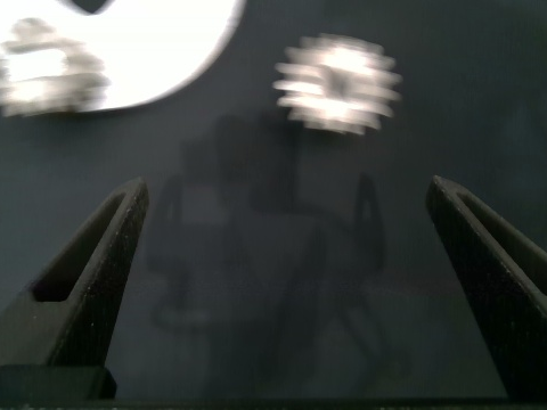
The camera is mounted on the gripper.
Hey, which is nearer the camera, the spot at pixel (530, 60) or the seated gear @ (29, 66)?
the seated gear @ (29, 66)
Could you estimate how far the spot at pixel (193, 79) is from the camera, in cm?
18.7 centimeters
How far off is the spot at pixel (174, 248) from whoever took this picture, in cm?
20.4 centimeters
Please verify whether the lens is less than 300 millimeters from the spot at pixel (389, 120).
yes
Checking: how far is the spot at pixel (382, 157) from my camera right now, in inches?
7.9 inches
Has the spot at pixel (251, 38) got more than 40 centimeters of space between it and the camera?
no
